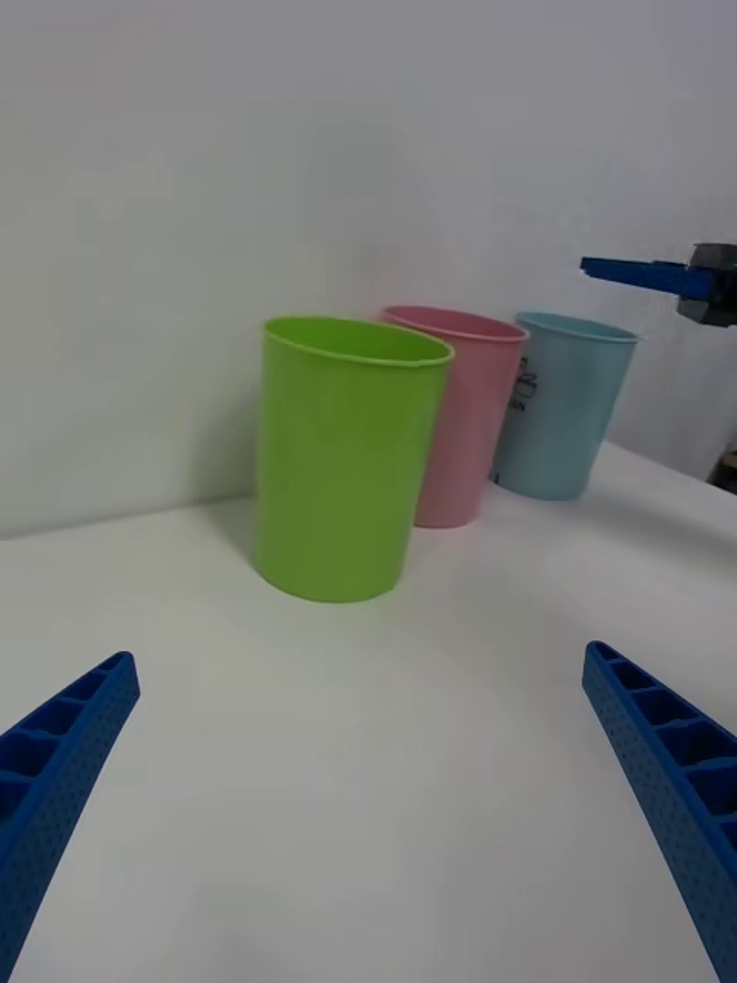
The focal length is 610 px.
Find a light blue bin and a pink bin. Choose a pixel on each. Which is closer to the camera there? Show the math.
Light blue bin: pixel (561, 407), depth ≈ 69.3 cm
Pink bin: pixel (462, 417), depth ≈ 58.2 cm
Depths: 58.2 < 69.3
Closer to the camera: pink bin
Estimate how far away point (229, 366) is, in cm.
58.9
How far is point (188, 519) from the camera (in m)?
0.61
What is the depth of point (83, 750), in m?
0.12
